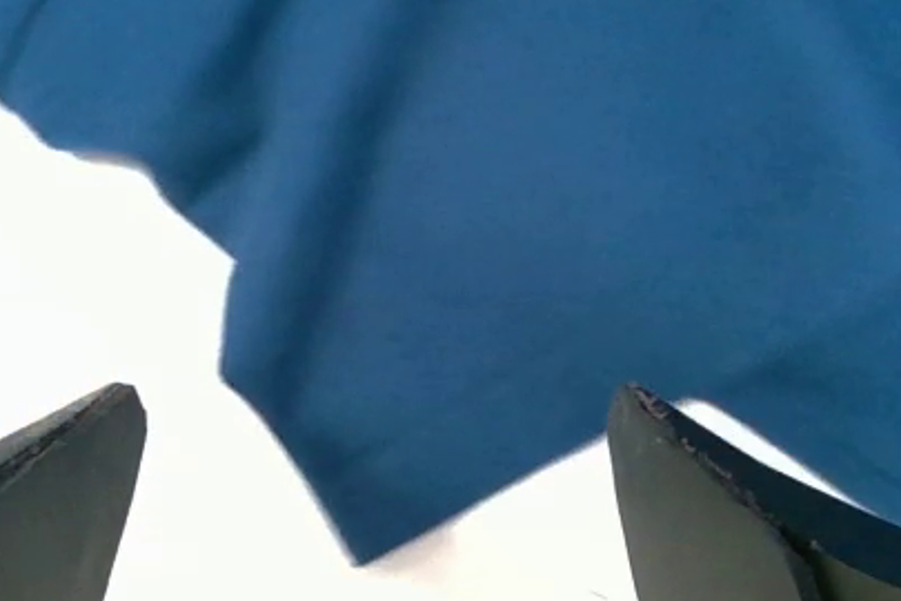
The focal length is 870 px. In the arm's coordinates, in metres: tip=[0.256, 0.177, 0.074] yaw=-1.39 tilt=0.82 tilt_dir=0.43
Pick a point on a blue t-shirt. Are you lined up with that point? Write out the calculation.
Blue t-shirt: pixel (561, 81)
Where the gripper would land, going straight down: (452, 353)
Offset right in the picture ≈ 0.025 m
Offset up in the picture ≈ 0.063 m
Picture right, in the arm's axes = (cos(yaw), sin(yaw)) = (cos(-1.39), sin(-1.39)) = (0.180, -0.984)
Picture up, in the arm's axes = (-sin(yaw), cos(yaw)) = (0.984, 0.180)
Move = offset right × picture right + offset up × picture up = 0.025 × (0.180, -0.984) + 0.063 × (0.984, 0.180) = (0.066, -0.013) m
Target = tip + move = (0.256, 0.177) + (0.066, -0.013) = (0.322, 0.164) m
Length of the move = √(0.066² + (-0.013)²) = 0.067 m
Lined up (within 0.02 m)? 0.067 ≥ 0.02, so no
